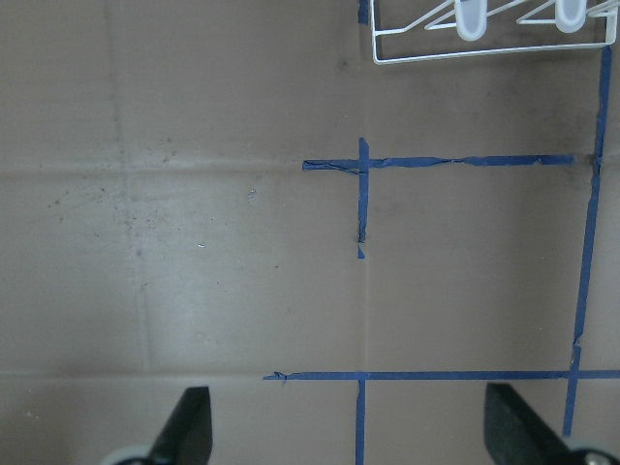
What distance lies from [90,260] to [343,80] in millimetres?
333

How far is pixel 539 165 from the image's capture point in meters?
0.462

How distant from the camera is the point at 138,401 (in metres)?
0.530

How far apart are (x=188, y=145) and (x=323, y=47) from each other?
16.9cm

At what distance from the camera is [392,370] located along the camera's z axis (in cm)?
51.3

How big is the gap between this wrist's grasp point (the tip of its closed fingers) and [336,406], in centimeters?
39.2

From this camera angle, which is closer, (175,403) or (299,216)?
(299,216)

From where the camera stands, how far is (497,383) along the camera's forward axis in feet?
1.697

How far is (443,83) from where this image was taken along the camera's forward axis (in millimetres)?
449

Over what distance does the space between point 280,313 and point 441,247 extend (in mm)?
190

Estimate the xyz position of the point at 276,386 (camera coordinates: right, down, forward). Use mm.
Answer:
(-41, 177, 521)

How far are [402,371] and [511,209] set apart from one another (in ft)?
0.705

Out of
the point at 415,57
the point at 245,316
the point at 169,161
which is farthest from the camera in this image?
the point at 245,316

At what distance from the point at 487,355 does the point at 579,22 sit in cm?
34.9

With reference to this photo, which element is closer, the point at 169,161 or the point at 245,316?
the point at 169,161

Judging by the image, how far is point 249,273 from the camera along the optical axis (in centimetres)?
49.4

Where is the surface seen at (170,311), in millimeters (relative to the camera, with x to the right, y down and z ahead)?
(-158, 89, 506)

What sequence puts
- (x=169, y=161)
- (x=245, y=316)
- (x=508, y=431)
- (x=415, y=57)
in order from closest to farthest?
(x=508, y=431) → (x=415, y=57) → (x=169, y=161) → (x=245, y=316)

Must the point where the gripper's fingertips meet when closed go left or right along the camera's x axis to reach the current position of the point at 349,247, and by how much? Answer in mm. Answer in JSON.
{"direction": "right", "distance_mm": 28}

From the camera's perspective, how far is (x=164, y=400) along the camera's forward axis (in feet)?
1.735

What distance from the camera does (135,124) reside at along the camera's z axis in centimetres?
46.5

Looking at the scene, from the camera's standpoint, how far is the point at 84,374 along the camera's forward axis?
20.66 inches

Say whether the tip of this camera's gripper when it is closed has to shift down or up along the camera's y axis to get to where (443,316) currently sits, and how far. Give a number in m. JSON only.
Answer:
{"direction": "down", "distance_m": 0.035}

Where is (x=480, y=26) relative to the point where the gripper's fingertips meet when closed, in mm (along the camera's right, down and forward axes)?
(98, -191, 131)

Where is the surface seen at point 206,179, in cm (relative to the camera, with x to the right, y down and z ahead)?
(-11.1, -5.6, 47.5)

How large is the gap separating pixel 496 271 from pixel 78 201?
0.455 m

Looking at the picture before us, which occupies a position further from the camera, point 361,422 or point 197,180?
point 361,422
